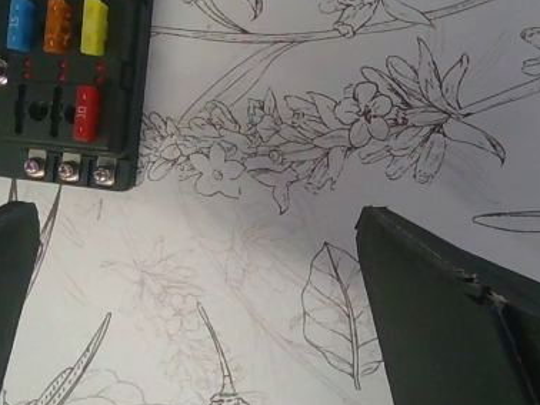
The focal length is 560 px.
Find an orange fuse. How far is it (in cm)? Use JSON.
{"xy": [56, 39], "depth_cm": 19.7}
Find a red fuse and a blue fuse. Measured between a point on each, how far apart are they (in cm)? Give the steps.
Red fuse: pixel (89, 96), depth ≈ 19.3 cm
Blue fuse: pixel (22, 7), depth ≈ 20.1 cm
Difference across the image ≈ 4.2 cm
Depth difference = 20.1 - 19.3 = 0.8 cm
Straight-line distance = √(difference across the image² + depth difference²) = √(4.2² + 0.8²) = 4.3 cm
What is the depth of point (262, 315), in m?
0.204
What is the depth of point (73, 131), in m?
0.194
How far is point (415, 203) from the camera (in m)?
0.190
